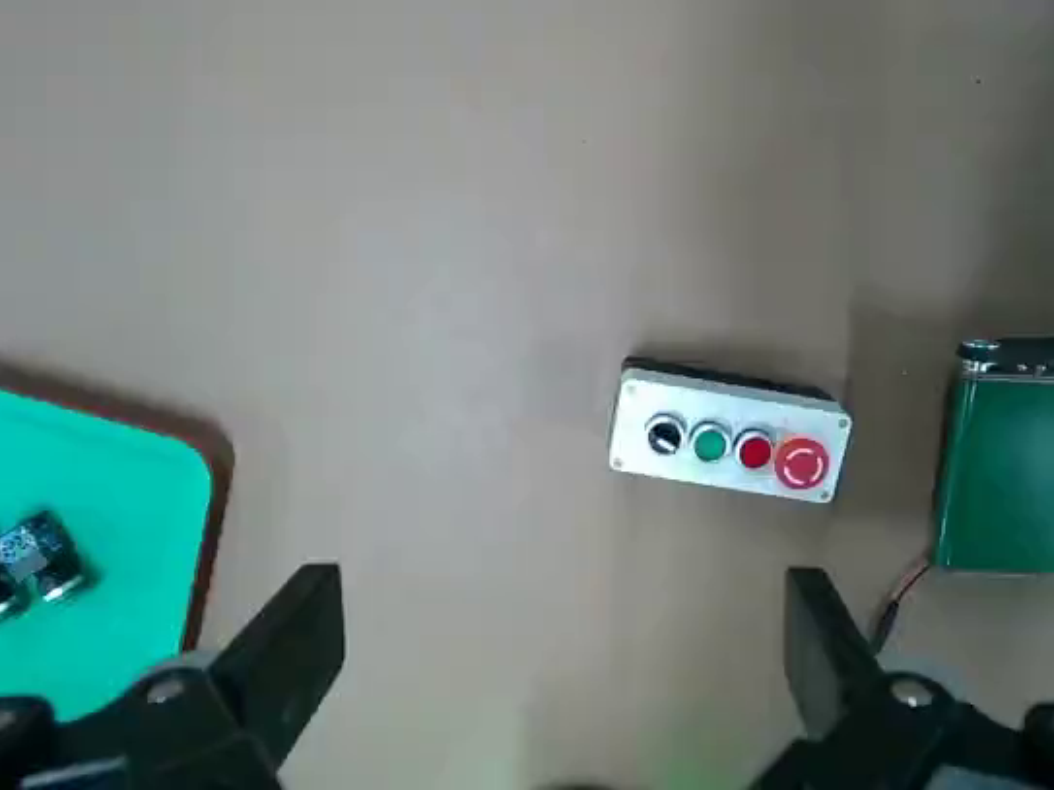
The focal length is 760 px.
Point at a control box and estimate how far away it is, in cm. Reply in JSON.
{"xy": [690, 426], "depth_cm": 55.2}
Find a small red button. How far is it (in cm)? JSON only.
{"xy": [802, 464], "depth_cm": 54.3}
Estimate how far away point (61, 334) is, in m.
0.603
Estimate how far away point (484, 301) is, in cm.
59.7
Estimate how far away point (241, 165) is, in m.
0.574
